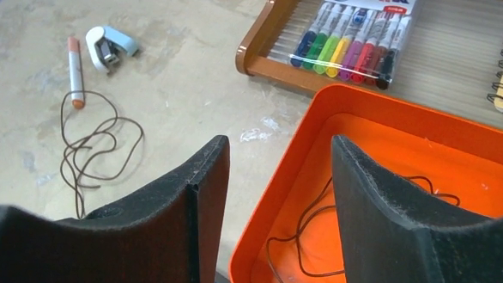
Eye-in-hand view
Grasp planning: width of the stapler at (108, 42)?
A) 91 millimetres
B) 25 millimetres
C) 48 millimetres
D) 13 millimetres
C)
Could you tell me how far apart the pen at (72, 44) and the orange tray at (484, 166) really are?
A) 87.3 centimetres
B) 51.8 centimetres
B)
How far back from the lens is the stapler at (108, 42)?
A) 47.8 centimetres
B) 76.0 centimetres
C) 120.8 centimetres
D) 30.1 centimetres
A)
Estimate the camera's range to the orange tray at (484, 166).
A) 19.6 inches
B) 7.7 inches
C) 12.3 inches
C)
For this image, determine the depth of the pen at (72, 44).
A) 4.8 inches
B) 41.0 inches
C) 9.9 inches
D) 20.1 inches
D)
